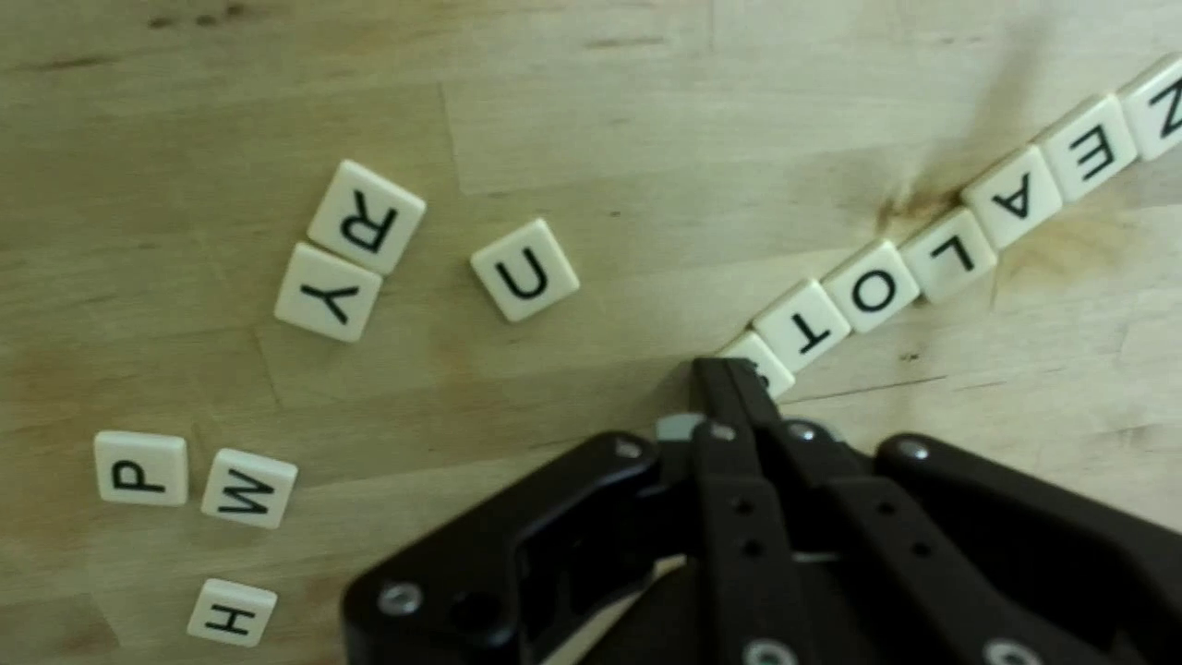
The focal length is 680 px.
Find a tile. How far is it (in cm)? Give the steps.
Pixel: (523, 269)
Opposite edges: (489, 291), (562, 252)
Apparent span = √((562 − 489)² + (291 − 252)²) = 83 px
Physical span ≈ 1.9 cm
Depth = focal length × physical span / apparent span = 680 × 1.9 / 83 = 15.6 cm
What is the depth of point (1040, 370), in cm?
18.9
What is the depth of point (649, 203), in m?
0.153
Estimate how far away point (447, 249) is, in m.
0.151
